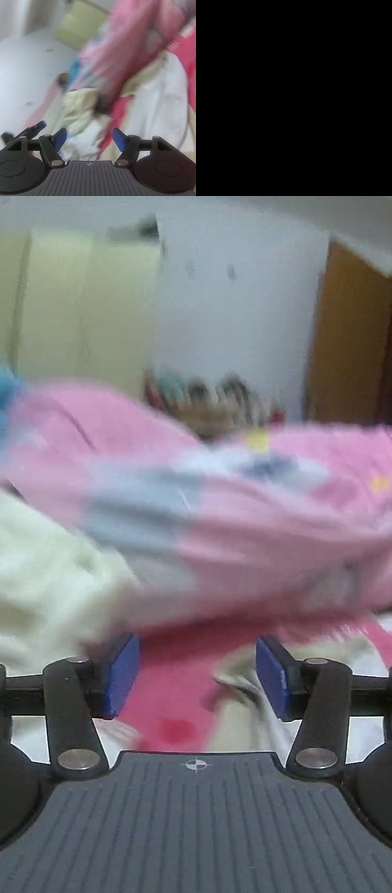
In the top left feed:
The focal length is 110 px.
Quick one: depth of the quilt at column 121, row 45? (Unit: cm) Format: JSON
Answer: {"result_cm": 46.8}
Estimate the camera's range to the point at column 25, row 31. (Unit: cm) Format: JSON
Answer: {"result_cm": 170.5}
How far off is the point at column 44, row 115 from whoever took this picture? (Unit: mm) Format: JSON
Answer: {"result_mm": 1286}
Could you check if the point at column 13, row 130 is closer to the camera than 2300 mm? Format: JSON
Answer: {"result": true}
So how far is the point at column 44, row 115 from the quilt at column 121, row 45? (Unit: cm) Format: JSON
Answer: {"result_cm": 121.2}
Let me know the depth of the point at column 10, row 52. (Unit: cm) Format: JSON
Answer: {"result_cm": 142.2}
